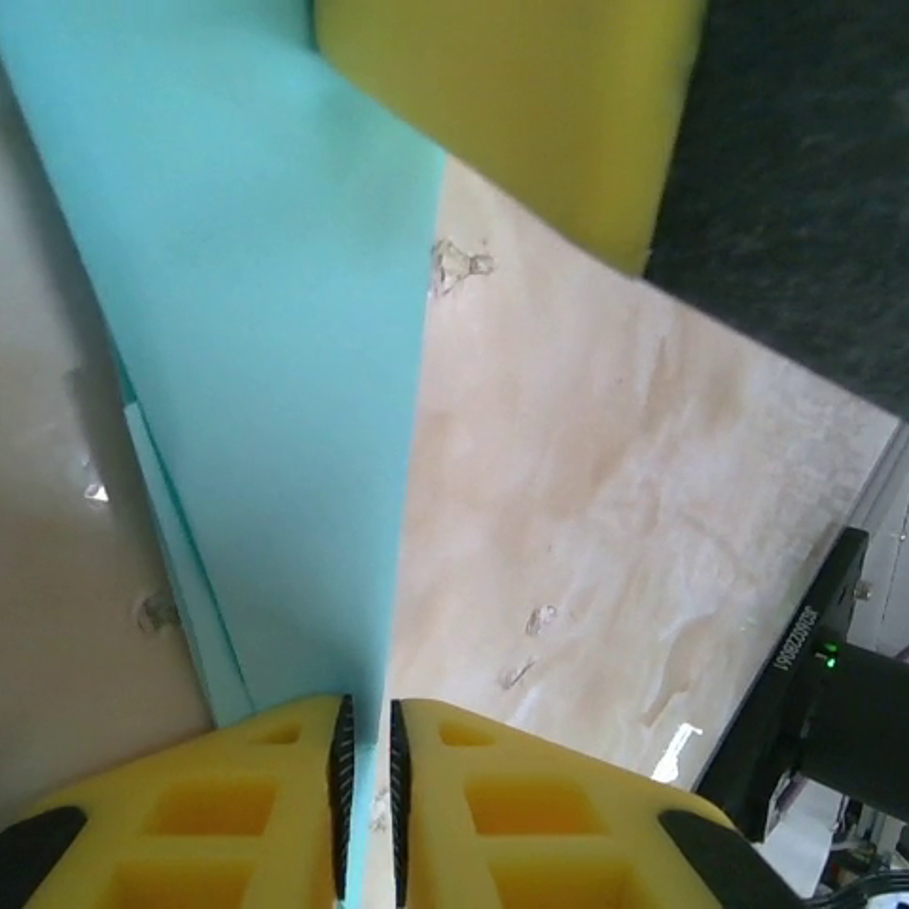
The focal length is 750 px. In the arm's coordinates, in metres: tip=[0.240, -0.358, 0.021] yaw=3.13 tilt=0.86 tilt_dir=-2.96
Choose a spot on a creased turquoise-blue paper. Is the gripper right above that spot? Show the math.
Creased turquoise-blue paper: pixel (249, 207)
Spot straight below the gripper: (347, 719)
Error right in the image ≈ -0.013 m
Error up in the image ≈ 0.063 m
Image right, in the arm's axes = (cos(yaw), sin(yaw)) = (cos(3.13), sin(3.13)) = (-1.000, 0.012)
Image up, in the arm's axes = (-sin(yaw), cos(yaw)) = (-0.012, -1.000)
Move = error right × image right + error up × image up = -0.013 × (-1.000, 0.012) + 0.063 × (-0.012, -1.000) = (0.012, -0.063) m
New position = tip + move = (0.240, -0.358) + (0.012, -0.063) = (0.252, -0.421) m
Distance to move = √(0.012² + (-0.063)²) = 0.064 m
Lined up (within 0.02 m)? 0.064 ≥ 0.02, so no
